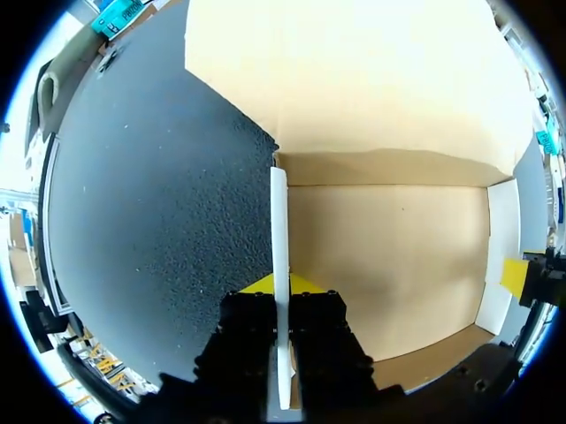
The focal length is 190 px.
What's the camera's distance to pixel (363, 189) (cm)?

~10.2cm

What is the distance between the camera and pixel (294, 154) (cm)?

~9.9cm

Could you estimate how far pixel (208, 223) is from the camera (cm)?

~10.9cm

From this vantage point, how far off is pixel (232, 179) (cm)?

~10.9cm

